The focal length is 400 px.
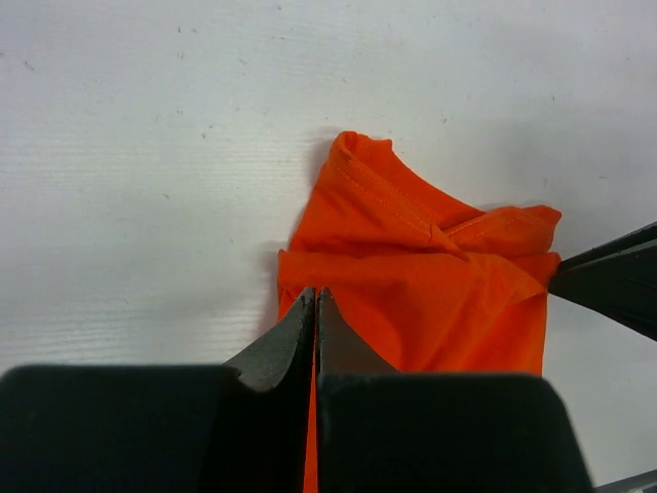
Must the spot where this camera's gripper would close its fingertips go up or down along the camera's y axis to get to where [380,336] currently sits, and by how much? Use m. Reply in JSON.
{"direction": "down", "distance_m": 0.028}

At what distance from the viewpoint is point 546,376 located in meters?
0.324

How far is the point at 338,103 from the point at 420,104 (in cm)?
5.9

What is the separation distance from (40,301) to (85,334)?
2.8 centimetres

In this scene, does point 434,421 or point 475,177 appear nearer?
point 434,421

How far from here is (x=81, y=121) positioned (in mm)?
208

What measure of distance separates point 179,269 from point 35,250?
7.1cm

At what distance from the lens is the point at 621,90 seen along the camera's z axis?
13.05 inches

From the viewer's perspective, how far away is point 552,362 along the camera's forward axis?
325 millimetres

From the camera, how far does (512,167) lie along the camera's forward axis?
30.0 centimetres

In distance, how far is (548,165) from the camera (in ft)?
1.019

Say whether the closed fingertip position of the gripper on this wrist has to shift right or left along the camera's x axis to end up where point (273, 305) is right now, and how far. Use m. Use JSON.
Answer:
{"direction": "left", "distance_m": 0.030}

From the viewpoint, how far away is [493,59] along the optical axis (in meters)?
0.288

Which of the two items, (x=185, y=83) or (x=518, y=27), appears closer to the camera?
(x=185, y=83)

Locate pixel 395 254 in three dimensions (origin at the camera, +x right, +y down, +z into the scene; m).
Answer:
(0.036, 0.003, 0.241)

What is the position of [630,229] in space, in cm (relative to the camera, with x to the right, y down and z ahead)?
(25.8, -1.8, 34.6)

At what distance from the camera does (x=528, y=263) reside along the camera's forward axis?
0.901 feet

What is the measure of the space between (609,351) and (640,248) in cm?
17.6

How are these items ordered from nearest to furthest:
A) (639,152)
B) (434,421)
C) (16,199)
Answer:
(434,421), (16,199), (639,152)

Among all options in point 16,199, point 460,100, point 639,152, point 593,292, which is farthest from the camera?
point 639,152

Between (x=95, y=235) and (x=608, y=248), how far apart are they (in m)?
0.302

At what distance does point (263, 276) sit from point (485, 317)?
0.442 feet

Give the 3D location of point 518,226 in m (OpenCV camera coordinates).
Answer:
(0.128, -0.016, 0.279)

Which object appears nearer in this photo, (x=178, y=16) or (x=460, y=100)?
(x=178, y=16)

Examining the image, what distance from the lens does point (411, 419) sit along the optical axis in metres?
0.031

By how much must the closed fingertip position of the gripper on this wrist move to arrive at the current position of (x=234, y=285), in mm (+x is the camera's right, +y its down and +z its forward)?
(-52, -3, 90)

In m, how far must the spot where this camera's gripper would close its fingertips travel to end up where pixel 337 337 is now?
0.051
